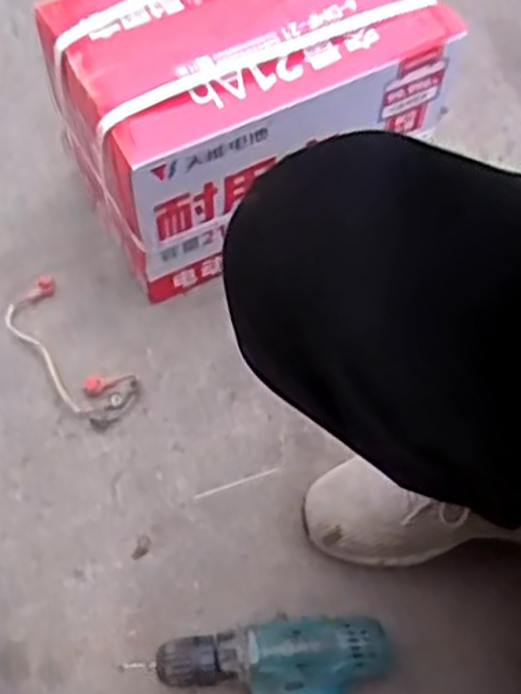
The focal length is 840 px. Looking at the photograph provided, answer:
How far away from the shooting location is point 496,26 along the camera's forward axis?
1040mm

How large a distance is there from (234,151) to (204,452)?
0.265 metres

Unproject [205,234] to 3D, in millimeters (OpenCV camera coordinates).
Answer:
(-51, -100, 784)

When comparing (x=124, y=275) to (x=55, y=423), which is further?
(x=124, y=275)

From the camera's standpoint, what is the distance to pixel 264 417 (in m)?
0.785

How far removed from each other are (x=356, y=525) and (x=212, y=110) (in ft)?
1.173

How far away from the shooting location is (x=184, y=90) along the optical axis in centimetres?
69.6

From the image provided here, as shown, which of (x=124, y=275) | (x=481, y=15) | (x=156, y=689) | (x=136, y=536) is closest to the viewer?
(x=156, y=689)

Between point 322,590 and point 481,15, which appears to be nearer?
point 322,590

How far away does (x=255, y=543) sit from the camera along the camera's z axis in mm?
727

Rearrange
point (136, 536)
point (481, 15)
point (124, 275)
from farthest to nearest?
point (481, 15) > point (124, 275) > point (136, 536)

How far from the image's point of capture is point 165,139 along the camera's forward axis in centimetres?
67.8

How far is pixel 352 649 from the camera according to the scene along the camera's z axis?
0.641 meters

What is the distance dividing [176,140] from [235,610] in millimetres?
389

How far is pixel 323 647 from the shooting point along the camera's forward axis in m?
0.637

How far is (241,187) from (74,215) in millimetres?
211

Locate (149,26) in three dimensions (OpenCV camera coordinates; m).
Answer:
(-0.094, -0.263, 0.735)

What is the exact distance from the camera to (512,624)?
0.661m

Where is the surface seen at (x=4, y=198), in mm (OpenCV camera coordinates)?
(-266, -150, 889)

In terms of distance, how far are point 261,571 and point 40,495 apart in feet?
0.695

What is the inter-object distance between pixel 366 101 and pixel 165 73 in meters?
0.173

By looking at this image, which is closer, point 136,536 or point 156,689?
point 156,689

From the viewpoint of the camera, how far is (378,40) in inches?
28.99
